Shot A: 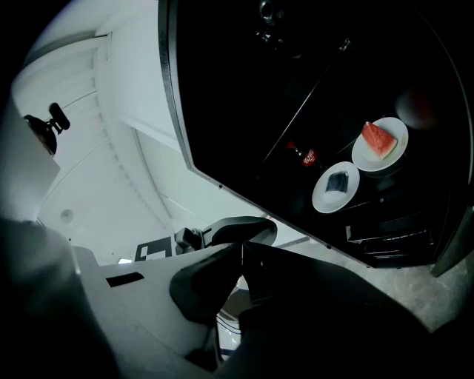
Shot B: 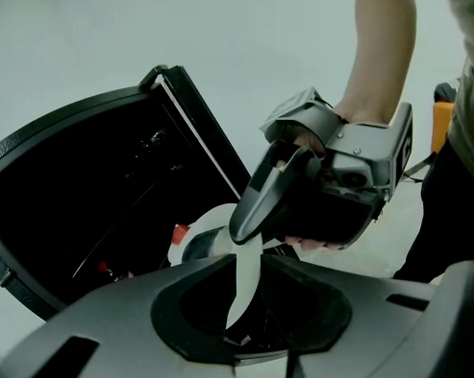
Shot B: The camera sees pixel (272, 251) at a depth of fifty centimetres.
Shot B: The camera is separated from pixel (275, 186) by eleven centimetres.
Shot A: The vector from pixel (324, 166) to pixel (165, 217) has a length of four hundred seventeen centimetres.
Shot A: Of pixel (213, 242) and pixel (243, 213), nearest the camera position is pixel (213, 242).
